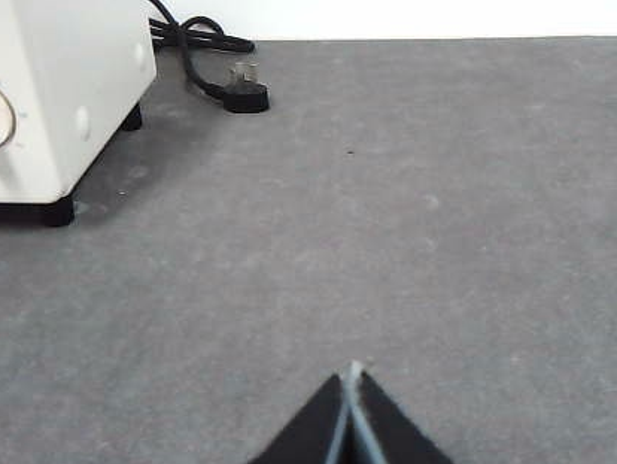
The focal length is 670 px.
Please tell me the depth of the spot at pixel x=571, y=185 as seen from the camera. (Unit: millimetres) It's roughly 445mm from the lens.
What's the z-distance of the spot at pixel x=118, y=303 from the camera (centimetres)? Around 34.6cm.
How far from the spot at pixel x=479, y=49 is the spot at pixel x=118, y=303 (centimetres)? That's roughly 50.1cm.
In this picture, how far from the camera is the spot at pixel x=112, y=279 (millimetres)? I'd say 364mm.
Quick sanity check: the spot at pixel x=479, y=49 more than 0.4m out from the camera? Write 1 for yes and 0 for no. 1
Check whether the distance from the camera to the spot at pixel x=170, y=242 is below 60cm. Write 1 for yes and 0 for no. 1
